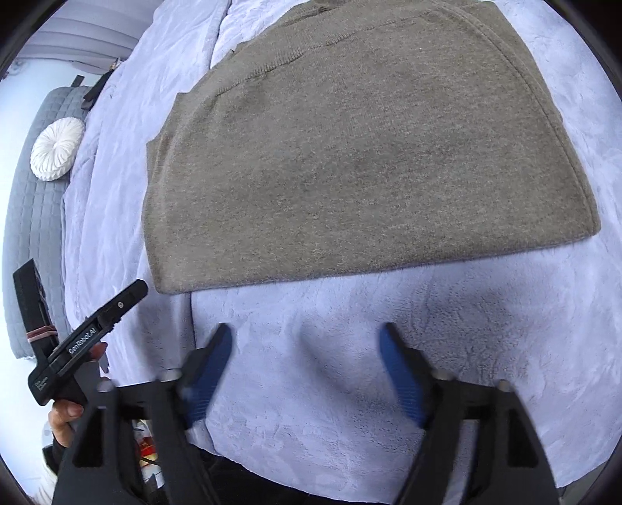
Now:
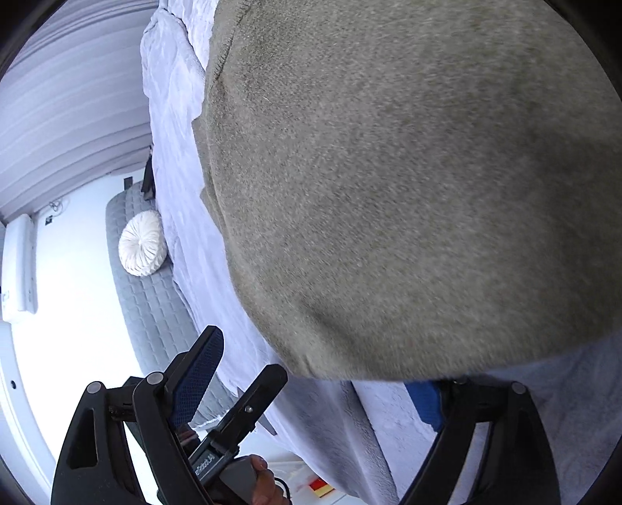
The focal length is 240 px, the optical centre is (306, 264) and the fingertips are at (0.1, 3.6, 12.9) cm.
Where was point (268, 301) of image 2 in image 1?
[164, 230]
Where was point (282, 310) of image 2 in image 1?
[170, 238]
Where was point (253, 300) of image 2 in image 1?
[153, 227]
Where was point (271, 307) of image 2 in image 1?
[163, 235]
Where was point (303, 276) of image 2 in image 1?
[194, 220]
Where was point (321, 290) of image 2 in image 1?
[199, 231]
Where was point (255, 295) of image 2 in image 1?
[156, 224]
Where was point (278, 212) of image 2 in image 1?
[201, 184]
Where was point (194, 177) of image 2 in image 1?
[149, 126]
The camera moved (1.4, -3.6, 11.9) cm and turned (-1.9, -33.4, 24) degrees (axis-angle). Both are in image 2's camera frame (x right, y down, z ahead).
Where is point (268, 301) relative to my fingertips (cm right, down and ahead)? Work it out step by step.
Same point in image 1: (164, 230)
Lens distortion: too large to triangulate
Depth ~ 16.9 cm
Right of the camera = (x - centre x) * depth / focal length = (268 - 306) * 16.9 / 240 = -2.7 cm
Down from the camera = (y - centre y) * depth / focal length = (301 - 264) * 16.9 / 240 = 2.6 cm
Offset = (right, down, depth) - fingertips = (-2.7, 2.6, 16.9) - (0.1, 3.6, 12.9) = (-2.8, -1.0, 4.0) cm
Between the fingers? no
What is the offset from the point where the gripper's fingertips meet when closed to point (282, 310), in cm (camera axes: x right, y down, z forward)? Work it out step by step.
Same point in image 1: (170, 238)
Lens distortion: too large to triangulate
Depth ~ 15.8 cm
Right of the camera = (x - centre x) * depth / focal length = (282 - 306) * 15.8 / 240 = -1.6 cm
Down from the camera = (y - centre y) * depth / focal length = (310 - 264) * 15.8 / 240 = 3.0 cm
Offset = (right, down, depth) - fingertips = (-1.6, 3.0, 15.8) - (0.1, 3.6, 12.9) = (-1.7, -0.6, 2.9) cm
Between the fingers? no
